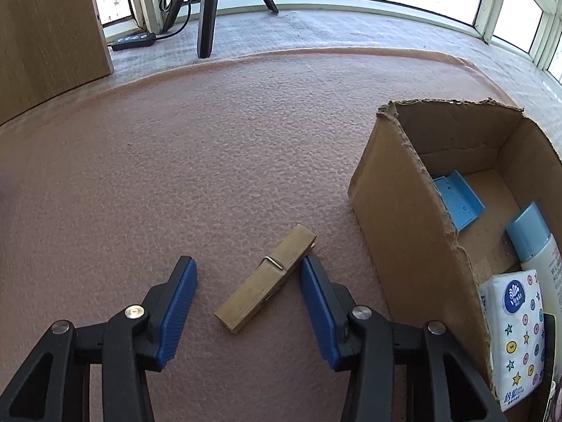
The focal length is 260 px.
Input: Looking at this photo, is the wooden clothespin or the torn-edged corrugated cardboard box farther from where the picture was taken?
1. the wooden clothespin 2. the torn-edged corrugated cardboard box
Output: 1. the wooden clothespin
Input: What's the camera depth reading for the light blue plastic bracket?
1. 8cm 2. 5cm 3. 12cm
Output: 3. 12cm
